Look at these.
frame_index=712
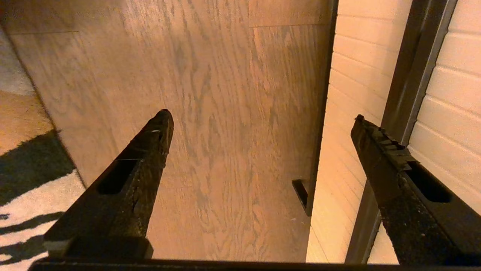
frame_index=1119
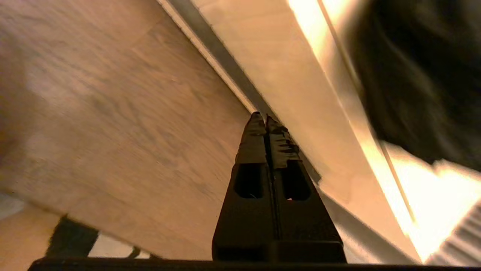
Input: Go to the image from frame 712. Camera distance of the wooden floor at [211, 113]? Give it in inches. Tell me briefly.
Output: Close to 17.5 in.
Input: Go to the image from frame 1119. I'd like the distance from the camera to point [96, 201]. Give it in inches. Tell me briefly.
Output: It's about 20.8 in away.
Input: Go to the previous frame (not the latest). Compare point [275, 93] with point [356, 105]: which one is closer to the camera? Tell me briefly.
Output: Point [356, 105] is closer to the camera.
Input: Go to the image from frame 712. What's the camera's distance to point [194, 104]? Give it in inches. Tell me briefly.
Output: Roughly 17.0 in from the viewpoint.
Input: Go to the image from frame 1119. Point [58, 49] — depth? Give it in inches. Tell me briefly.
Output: Depth: 16.6 in.
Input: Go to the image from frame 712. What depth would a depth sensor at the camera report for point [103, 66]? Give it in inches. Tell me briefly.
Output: 14.8 in from the camera.
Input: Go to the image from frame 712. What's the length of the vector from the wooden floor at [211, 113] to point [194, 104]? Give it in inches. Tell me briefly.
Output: I get 1.3 in.
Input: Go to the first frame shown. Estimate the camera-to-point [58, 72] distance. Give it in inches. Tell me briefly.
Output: About 14.5 in from the camera.
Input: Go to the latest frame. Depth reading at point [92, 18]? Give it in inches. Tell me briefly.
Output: 16.9 in from the camera.
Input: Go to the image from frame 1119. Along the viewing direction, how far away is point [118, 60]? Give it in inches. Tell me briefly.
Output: Roughly 18.4 in.
